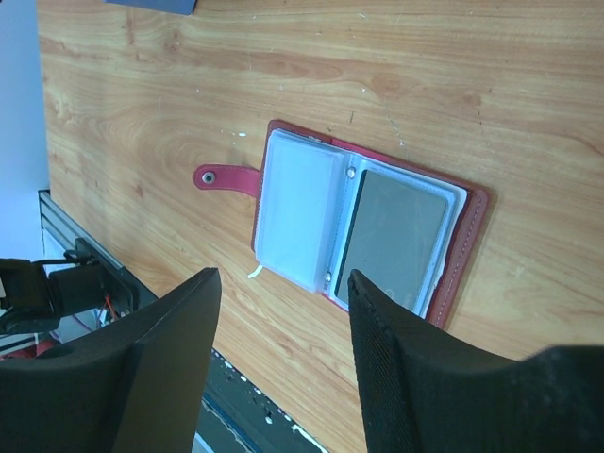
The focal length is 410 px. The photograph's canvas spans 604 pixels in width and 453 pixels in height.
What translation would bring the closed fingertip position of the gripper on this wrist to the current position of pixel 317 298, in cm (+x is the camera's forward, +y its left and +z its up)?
(13.8, -1.9, -3.2)

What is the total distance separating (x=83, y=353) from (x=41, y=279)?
51.6cm

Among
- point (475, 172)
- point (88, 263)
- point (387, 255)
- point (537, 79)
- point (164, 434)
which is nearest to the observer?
point (164, 434)

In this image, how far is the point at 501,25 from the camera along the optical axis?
179 millimetres

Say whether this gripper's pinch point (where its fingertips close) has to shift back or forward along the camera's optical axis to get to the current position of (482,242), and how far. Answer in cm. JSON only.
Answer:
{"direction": "forward", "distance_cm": 5.1}

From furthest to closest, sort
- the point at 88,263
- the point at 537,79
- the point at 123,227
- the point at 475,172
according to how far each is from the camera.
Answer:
the point at 88,263
the point at 123,227
the point at 475,172
the point at 537,79

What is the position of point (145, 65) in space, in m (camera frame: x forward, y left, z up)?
(0.403, 0.157, 0.162)

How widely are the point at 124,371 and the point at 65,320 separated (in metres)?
0.699

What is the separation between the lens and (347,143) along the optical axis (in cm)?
24.4

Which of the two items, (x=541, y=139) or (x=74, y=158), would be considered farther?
(x=74, y=158)

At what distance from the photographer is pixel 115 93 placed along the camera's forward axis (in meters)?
0.462

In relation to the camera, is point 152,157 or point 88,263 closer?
point 152,157

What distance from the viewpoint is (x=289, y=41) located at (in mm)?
266

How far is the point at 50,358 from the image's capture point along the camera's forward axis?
6.3 cm

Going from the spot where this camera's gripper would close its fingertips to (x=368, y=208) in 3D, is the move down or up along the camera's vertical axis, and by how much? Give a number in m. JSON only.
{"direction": "up", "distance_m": 0.029}

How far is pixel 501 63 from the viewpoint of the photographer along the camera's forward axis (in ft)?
0.596

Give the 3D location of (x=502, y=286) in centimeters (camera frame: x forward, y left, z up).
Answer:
(19.7, -9.7, -2.9)

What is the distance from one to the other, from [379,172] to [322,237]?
58 millimetres

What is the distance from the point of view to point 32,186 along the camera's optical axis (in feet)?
2.377

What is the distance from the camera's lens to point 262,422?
1.183 ft

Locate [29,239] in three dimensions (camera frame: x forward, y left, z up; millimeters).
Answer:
(759, 519, -24)

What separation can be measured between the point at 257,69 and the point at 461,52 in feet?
0.492

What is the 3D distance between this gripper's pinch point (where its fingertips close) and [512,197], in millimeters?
116

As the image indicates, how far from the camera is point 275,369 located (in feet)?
1.098

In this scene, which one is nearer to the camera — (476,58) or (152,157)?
(476,58)

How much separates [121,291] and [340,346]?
35.2 cm

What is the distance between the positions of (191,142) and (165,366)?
0.309m
